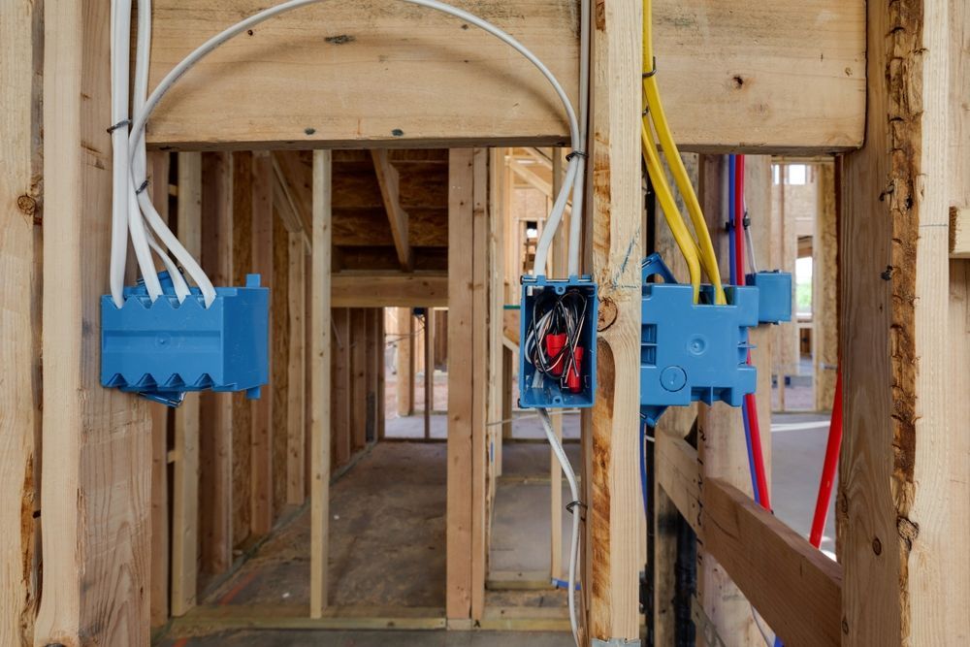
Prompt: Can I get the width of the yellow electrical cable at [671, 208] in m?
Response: 0.010 metres

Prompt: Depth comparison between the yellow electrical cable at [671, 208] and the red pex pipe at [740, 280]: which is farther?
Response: the red pex pipe

